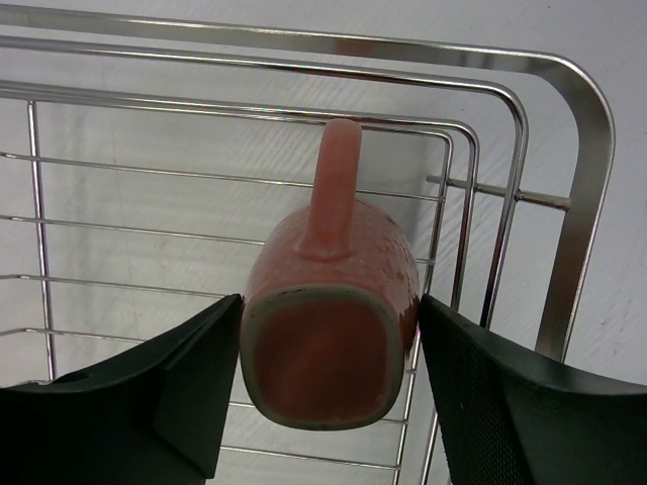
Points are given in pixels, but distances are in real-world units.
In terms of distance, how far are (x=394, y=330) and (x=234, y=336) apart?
5.5 centimetres

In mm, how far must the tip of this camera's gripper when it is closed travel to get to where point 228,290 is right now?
89

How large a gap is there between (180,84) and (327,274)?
14.6 centimetres

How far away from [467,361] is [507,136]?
14.2 centimetres

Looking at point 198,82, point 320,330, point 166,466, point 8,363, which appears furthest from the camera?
point 8,363

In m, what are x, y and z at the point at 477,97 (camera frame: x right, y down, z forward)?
(0.071, -0.073, 0.191)

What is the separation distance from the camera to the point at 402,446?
221mm

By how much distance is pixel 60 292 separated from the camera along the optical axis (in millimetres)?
227

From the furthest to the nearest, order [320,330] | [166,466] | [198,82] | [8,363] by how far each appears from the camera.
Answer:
[8,363] > [198,82] > [320,330] > [166,466]

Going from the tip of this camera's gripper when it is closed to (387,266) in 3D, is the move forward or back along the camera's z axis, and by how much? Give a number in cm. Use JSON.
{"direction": "back", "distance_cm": 3.0}

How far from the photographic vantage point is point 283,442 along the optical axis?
0.239 metres

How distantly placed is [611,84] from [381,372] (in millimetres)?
181

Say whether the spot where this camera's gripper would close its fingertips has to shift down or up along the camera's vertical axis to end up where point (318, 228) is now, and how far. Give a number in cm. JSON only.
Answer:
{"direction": "up", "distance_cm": 2.4}

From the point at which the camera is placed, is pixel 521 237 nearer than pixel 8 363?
Yes

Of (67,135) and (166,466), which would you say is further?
(67,135)

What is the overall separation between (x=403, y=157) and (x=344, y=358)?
12.1 centimetres

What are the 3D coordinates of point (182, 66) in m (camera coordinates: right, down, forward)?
(-0.073, -0.090, 0.194)

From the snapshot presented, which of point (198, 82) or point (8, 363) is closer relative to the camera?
point (198, 82)

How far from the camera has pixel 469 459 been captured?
0.090 m

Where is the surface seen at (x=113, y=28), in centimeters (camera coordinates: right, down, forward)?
(-5.4, -5.5, 9.8)

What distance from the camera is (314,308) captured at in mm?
103

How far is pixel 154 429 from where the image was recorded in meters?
0.074

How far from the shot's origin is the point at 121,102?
7.83 inches

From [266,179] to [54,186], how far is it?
0.384 ft

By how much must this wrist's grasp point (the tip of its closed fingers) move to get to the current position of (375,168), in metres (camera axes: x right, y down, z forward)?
(0.023, -0.058, 0.050)

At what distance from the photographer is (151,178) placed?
0.208 metres

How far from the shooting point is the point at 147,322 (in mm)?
227
